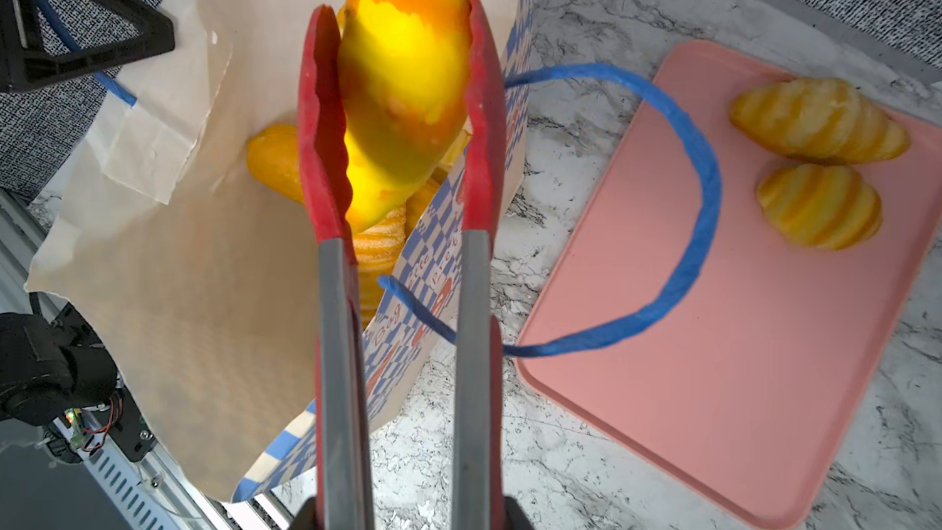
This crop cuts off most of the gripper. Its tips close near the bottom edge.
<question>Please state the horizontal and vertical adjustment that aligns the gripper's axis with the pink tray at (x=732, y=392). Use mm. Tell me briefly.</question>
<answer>Go 295 mm right and 169 mm down.</answer>
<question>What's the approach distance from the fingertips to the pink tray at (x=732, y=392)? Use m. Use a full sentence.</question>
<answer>Measured along the approach axis, the fingertips are short of the pink tray at (x=732, y=392) by 0.233 m.</answer>
